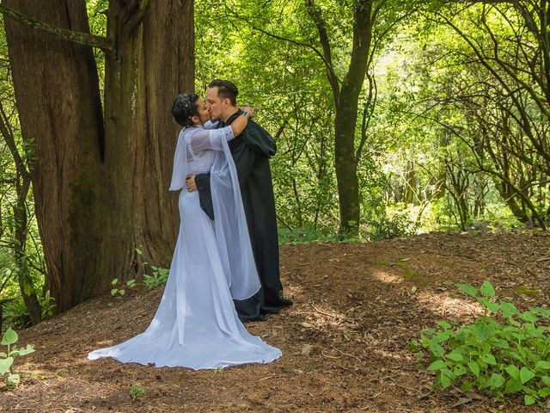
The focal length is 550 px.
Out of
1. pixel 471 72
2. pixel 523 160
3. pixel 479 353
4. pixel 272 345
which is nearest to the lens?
pixel 479 353

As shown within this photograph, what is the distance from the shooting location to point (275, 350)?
4527mm

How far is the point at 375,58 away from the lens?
16766mm

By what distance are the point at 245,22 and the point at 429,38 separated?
464cm

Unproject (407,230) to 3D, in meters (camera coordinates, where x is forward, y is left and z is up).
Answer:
(11.62, -2.80, -0.50)

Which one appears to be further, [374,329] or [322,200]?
[322,200]

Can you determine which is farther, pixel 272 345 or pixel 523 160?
pixel 523 160

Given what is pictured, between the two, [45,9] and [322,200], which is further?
[322,200]

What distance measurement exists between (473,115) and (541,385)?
1000 centimetres

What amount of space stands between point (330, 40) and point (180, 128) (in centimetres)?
622

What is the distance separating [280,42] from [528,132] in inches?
241

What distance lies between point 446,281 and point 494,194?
15.7 meters

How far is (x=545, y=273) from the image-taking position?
6.36m

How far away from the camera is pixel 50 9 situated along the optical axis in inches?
267

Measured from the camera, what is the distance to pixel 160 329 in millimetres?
4844

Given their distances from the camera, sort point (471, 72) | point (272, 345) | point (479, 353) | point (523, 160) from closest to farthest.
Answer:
point (479, 353), point (272, 345), point (523, 160), point (471, 72)

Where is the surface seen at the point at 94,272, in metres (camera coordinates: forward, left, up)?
(6.93, 2.27, -0.83)

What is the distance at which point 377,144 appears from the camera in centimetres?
1623

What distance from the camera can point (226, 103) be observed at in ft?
17.0

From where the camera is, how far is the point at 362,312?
5.44m

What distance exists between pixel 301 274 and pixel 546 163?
8284 millimetres

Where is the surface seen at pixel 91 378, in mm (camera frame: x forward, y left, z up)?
(3977, 1326, -1239)

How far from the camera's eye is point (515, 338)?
4.16 meters
